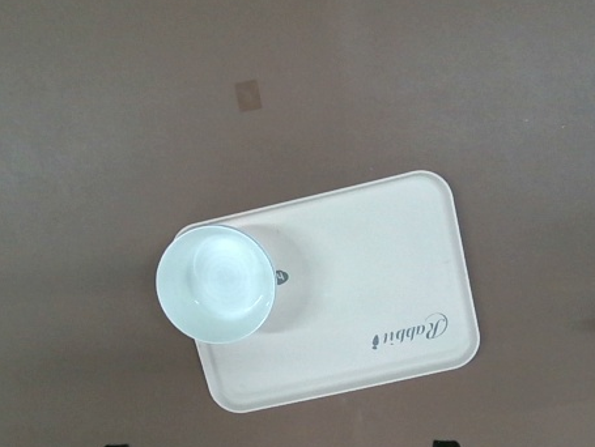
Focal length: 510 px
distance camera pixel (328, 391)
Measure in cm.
~55.8cm
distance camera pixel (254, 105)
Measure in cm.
~53.7cm
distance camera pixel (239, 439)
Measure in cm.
~57.5cm
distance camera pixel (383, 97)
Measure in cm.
~52.6cm
